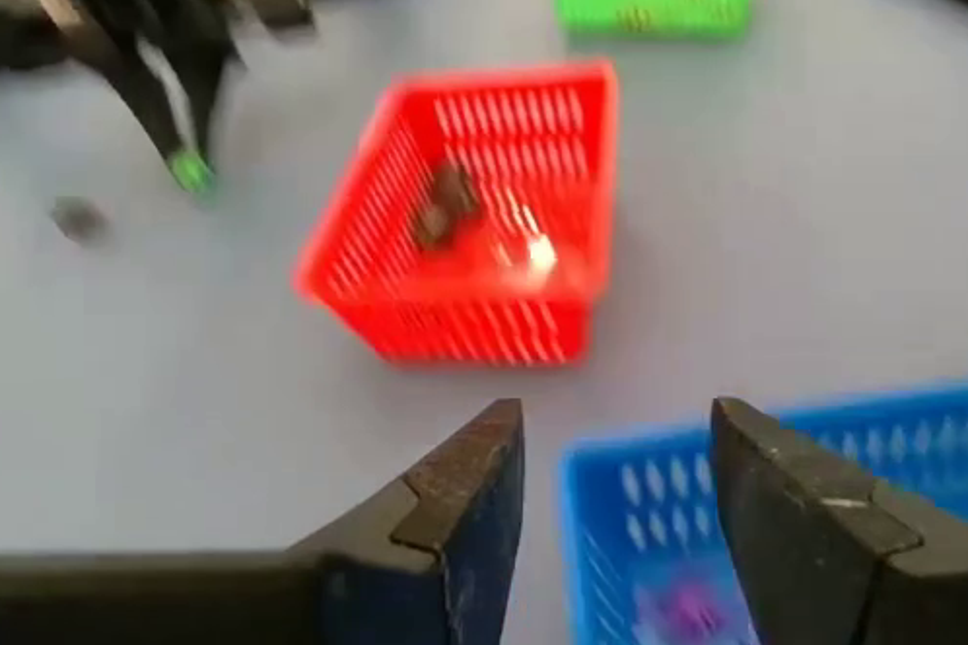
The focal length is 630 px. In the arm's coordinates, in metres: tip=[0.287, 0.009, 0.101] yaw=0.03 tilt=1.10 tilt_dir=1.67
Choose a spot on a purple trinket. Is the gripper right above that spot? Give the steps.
Purple trinket: pixel (685, 607)
Spot straight below the gripper: (642, 632)
Error right in the image ≈ 0.013 m
Error up in the image ≈ 0.007 m
Image right, in the arm's axes = (cos(yaw), sin(yaw)) = (cos(0.03), sin(0.03)) = (1.000, 0.030)
Image up, in the arm's axes = (-sin(yaw), cos(yaw)) = (-0.030, 1.000)
Move = error right · image right + error up · image up = 0.013 · (1.000, 0.030) + 0.007 · (-0.030, 1.000) = (0.013, 0.007) m
New position = tip + move = (0.287, 0.009) + (0.013, 0.007) = (0.300, 0.016) m
Distance to move = √(0.013² + 0.007²) = 0.015 m
Lined up (within 0.02 m)? 0.015 < 0.02, so yes
